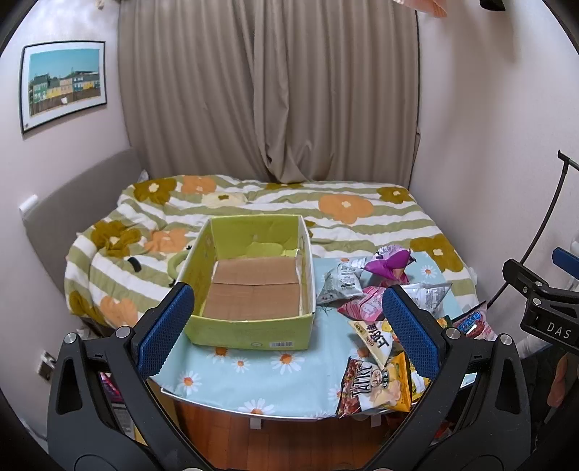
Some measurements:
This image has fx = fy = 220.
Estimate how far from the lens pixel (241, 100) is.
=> Somewhere near 133.0 centimeters.
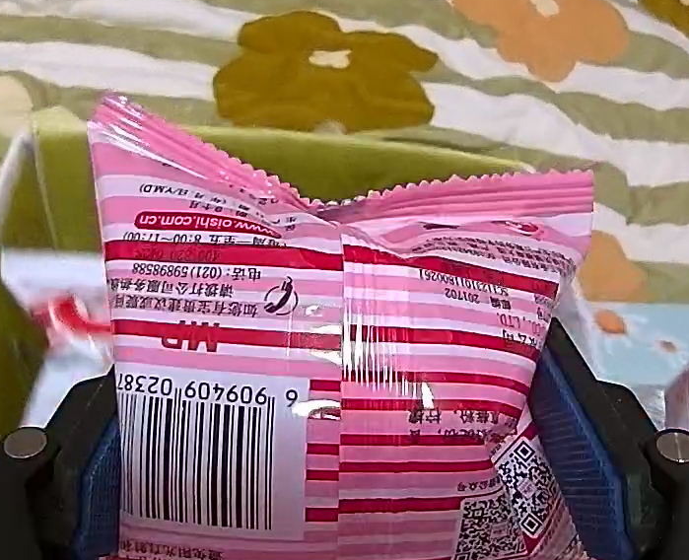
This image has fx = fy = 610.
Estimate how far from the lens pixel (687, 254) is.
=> Somewhere near 70.5 centimeters.
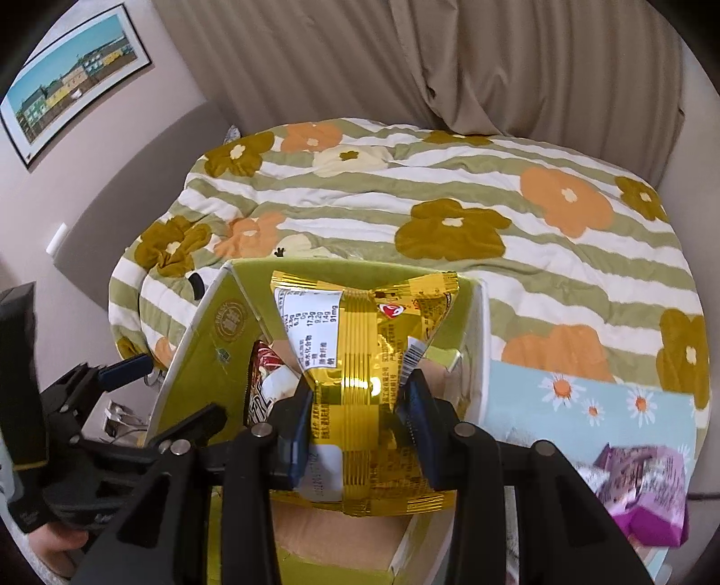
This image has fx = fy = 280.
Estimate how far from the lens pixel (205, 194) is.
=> Somewhere near 81.2 centimeters.
